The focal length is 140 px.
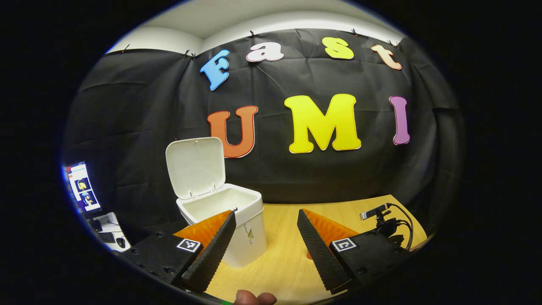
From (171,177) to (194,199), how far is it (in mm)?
99

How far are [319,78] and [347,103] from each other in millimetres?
195

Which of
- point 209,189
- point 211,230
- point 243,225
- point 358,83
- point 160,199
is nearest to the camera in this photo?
point 211,230

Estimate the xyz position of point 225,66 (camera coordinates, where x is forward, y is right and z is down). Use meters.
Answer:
(0.630, -0.279, -0.626)

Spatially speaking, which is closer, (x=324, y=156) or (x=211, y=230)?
(x=211, y=230)

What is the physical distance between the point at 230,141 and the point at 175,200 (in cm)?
58.8

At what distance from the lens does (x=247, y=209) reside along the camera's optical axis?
0.27m

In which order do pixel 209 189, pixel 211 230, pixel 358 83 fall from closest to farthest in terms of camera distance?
pixel 211 230 → pixel 209 189 → pixel 358 83

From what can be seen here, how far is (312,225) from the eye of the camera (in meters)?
0.10

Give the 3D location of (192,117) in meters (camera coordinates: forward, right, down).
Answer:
(0.698, -0.470, -0.266)

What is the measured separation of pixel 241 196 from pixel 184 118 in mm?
682

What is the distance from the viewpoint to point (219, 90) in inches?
25.84

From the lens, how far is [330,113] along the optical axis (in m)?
0.52

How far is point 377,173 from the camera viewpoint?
19.85 inches

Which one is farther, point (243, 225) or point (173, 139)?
point (173, 139)

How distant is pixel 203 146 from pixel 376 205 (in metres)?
0.81

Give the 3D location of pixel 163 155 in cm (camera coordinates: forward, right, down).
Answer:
(64.6, -65.5, -0.3)

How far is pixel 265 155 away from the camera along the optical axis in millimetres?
623

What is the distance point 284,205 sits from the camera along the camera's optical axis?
67.4cm

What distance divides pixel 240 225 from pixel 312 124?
1.641 feet

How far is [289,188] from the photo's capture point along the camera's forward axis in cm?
63.0

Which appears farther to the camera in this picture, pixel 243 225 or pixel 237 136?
pixel 237 136

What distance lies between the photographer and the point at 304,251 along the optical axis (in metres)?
0.34
